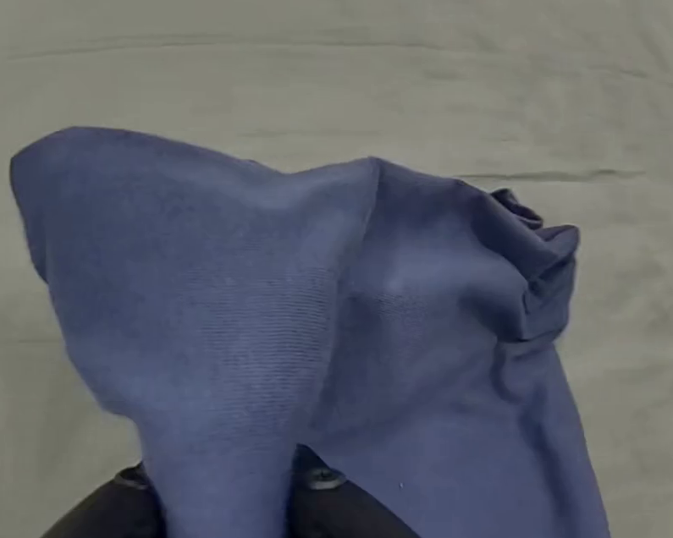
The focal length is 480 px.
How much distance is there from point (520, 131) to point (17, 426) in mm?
293

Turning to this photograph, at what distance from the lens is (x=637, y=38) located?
300 millimetres

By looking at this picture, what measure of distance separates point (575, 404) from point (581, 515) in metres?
0.053

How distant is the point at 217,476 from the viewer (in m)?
0.084

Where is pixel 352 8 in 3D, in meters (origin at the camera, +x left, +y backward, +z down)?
(-0.015, -0.256, -0.152)

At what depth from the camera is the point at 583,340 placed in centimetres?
22.8

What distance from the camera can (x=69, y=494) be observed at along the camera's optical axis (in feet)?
0.548

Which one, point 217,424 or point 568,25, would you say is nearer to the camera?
point 217,424

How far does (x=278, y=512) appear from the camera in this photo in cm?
8.8

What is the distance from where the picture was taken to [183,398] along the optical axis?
0.281 feet

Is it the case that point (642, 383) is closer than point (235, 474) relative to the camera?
No

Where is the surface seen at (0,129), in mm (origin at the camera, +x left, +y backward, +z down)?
(175, -202, -74)

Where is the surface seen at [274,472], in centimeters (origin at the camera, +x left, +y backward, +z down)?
(1.1, -8.9, 4.0)

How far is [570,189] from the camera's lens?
249 millimetres

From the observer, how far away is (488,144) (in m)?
0.246

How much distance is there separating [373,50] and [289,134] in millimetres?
75

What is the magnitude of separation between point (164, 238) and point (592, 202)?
24.3cm

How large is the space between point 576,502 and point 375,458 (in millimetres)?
102

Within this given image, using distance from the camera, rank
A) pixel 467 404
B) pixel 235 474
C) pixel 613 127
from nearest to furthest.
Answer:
pixel 235 474 < pixel 467 404 < pixel 613 127

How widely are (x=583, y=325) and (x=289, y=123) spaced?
7.16 inches

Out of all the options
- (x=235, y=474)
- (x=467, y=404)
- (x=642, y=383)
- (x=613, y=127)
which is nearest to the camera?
(x=235, y=474)

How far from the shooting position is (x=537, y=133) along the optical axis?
25.5cm

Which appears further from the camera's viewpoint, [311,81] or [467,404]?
[311,81]
